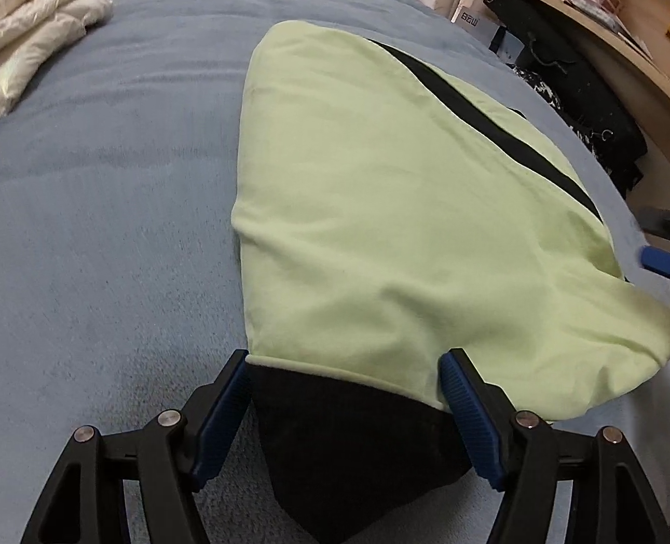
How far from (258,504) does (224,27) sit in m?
0.451

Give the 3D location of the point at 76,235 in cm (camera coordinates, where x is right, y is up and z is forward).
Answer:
(-13.6, 2.0, 12.7)

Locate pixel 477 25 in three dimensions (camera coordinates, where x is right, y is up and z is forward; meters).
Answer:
(0.513, 0.915, 0.837)

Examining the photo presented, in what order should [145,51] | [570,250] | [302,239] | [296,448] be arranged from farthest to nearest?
1. [145,51]
2. [570,250]
3. [302,239]
4. [296,448]

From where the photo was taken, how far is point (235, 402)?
86mm

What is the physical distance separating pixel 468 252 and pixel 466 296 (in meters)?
0.023

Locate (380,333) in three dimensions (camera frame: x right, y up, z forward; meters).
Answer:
(0.014, -0.019, 0.096)

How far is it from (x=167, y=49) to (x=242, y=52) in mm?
87

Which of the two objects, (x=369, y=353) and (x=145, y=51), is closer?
(x=369, y=353)

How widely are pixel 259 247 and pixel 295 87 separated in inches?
3.76

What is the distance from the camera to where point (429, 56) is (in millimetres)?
385

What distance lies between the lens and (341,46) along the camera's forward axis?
0.173 m

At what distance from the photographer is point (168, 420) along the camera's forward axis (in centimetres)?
6.7

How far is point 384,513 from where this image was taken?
93 mm

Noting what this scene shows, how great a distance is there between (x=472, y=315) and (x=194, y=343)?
0.110 metres

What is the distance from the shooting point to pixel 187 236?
0.144 meters

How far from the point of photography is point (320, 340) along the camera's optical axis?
92 mm

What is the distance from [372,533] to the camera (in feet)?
0.309

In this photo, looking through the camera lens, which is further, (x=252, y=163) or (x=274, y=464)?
(x=252, y=163)

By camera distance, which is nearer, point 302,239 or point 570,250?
point 302,239

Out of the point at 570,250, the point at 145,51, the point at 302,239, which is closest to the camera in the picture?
the point at 302,239

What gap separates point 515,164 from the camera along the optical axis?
0.535 feet

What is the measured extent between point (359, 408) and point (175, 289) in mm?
94
